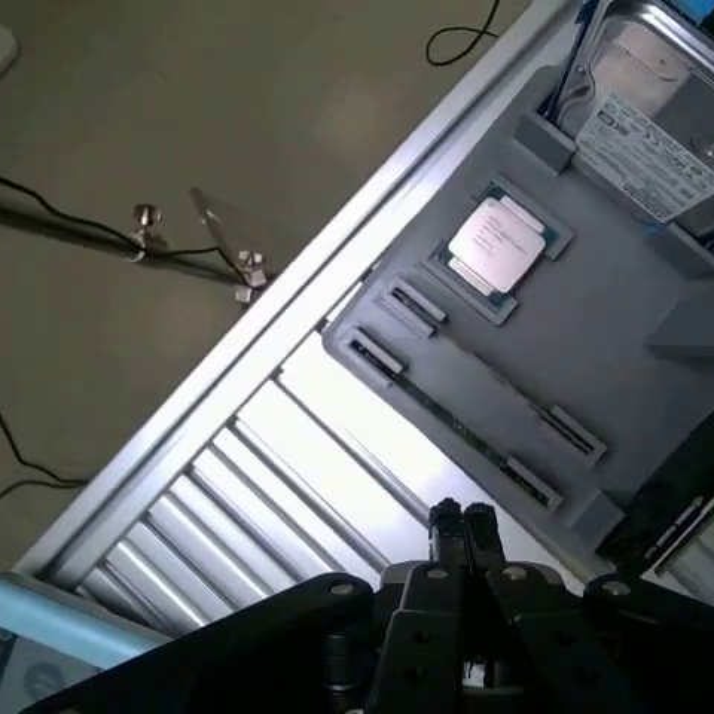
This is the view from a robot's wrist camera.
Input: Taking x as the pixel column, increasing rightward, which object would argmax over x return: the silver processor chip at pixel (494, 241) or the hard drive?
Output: the hard drive
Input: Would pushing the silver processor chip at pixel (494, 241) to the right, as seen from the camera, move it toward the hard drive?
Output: yes
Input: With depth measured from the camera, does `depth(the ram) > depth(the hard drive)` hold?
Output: yes
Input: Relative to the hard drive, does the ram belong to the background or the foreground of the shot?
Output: the background
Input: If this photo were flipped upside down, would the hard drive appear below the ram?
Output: yes
